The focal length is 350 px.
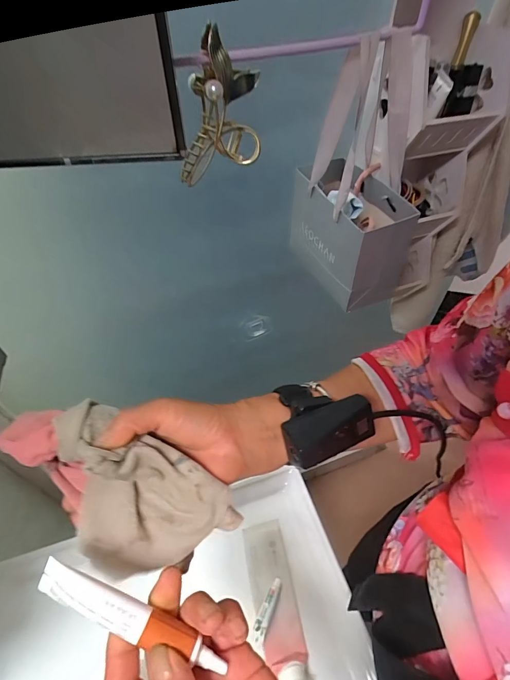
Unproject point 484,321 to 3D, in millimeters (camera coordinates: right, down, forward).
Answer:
(165, -14, 255)

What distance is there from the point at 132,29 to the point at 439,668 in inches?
19.63

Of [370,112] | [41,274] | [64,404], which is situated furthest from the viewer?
[64,404]

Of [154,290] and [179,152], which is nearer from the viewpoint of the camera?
[179,152]

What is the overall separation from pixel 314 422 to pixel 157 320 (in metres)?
0.422

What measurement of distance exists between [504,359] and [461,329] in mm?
37

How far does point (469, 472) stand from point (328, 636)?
13.87 inches

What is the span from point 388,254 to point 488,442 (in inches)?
9.08

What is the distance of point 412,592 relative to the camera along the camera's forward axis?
0.296 meters

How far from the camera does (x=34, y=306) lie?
524mm

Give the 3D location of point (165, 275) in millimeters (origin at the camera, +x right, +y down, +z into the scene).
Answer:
(-140, -101, 556)

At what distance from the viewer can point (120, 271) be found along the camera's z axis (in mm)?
536

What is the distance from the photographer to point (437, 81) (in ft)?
1.165

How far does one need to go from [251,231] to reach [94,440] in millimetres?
359

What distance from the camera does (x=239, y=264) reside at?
56.0 cm

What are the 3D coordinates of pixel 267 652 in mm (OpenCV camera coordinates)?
(14, 366, 414)

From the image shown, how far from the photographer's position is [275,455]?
29.1cm

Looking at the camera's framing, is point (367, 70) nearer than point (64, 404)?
Yes

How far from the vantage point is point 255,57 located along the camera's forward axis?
268 mm

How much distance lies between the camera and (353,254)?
0.373 meters

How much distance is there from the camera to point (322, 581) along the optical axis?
1.534ft

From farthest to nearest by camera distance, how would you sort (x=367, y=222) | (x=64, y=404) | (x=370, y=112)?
(x=64, y=404) > (x=367, y=222) > (x=370, y=112)

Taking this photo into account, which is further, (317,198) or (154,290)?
(154,290)
